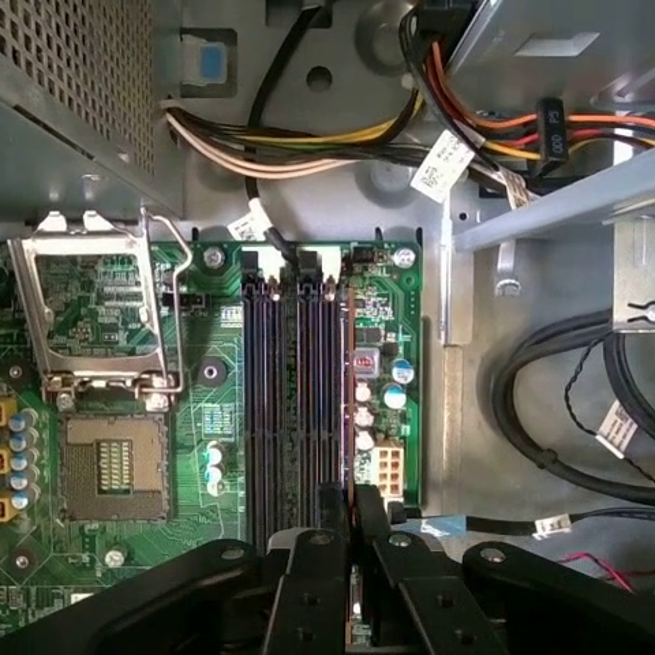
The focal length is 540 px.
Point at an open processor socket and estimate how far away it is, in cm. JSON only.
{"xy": [113, 464], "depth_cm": 20.6}
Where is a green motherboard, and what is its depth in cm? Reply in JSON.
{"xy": [119, 341], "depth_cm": 20.4}
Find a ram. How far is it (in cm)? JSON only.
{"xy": [343, 396], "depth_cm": 20.1}
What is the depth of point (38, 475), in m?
0.206
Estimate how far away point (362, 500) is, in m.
0.144
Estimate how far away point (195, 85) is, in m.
0.209
